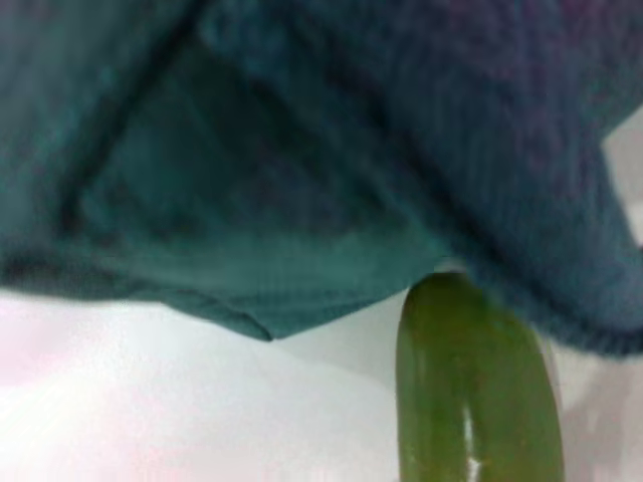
Q: What's the depth of the point at (278, 434) in this frame, in inches?
A: About 8.6 inches.
Q: What's the distance from my viewpoint to the point at (576, 385), in inches?
A: About 7.7 inches.
Q: Please estimate how far the point at (576, 385) lies from the point at (288, 380). Report lengths in inches.
A: About 3.7 inches.
Q: What is the true 3D distance from the point at (278, 434) to the point at (322, 372), in inches?
A: About 1.1 inches.
Q: From where this photo was taken, how far away is the point at (4, 320), in inches?
A: About 9.0 inches.
Q: Report the point-to-point distance between the point at (206, 373) and the point at (60, 378). Report lengths in inches.
A: About 2.2 inches.
Q: What's the depth to the point at (206, 373), in inches?
A: About 8.7 inches.
